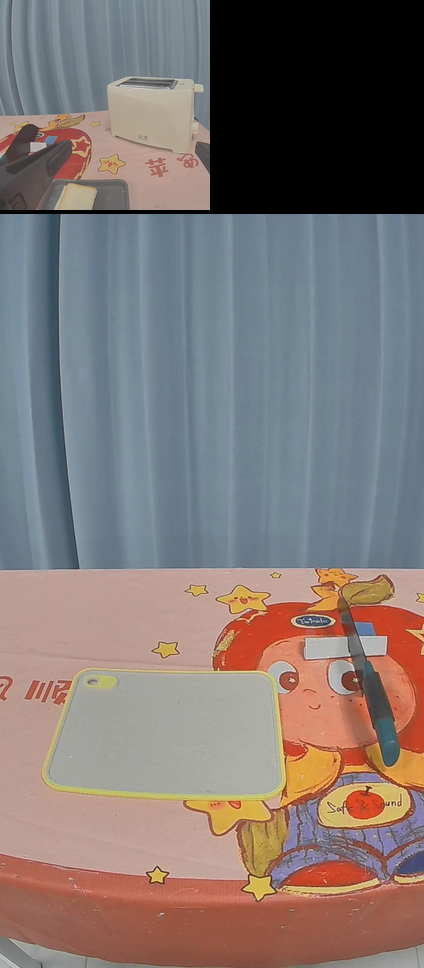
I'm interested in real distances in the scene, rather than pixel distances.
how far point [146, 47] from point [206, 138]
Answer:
0.818 meters.
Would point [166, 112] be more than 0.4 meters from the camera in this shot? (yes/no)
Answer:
No.
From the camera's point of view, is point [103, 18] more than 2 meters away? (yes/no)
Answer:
No.
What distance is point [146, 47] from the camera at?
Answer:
0.903 meters.
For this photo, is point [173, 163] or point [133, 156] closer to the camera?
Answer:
Point [173, 163].
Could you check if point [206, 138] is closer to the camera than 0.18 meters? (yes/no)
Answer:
No.
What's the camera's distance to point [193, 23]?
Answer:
0.771 meters.
